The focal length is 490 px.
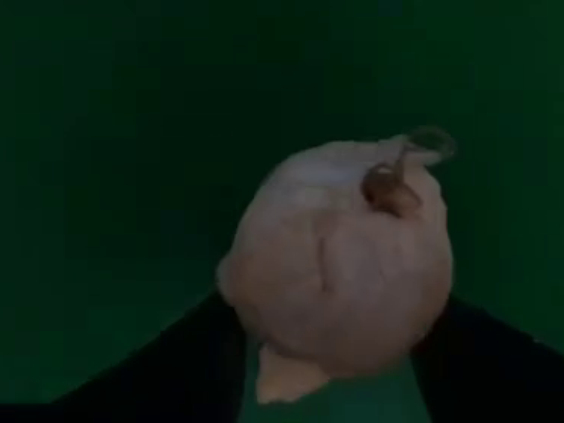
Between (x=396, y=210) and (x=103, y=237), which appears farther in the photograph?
(x=103, y=237)

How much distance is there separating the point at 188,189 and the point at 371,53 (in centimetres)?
4.7

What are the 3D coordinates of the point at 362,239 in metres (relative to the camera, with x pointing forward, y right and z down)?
(0.083, 0.013, 0.005)

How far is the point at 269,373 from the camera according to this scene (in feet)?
0.288

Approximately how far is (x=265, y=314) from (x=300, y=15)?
2.21 inches

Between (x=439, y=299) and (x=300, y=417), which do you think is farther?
(x=300, y=417)

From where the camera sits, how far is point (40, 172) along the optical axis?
104mm

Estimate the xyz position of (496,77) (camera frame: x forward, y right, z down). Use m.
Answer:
(0.097, 0.042, -0.026)

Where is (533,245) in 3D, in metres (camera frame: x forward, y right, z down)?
(0.109, 0.056, 0.008)

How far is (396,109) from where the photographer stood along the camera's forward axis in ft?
0.328

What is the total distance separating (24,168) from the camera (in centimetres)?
10.4

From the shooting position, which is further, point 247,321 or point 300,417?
point 300,417

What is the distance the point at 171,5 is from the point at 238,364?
0.226 feet

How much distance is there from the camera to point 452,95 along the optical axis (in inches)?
3.88

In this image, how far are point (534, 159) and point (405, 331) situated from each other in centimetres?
4.9

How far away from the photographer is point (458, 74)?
0.097 meters

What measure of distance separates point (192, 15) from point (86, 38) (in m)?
0.021

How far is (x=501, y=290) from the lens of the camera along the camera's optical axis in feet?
0.371

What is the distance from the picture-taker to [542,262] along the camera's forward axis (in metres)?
0.110

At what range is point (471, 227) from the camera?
10.8cm

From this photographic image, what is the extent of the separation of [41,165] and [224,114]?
0.040m
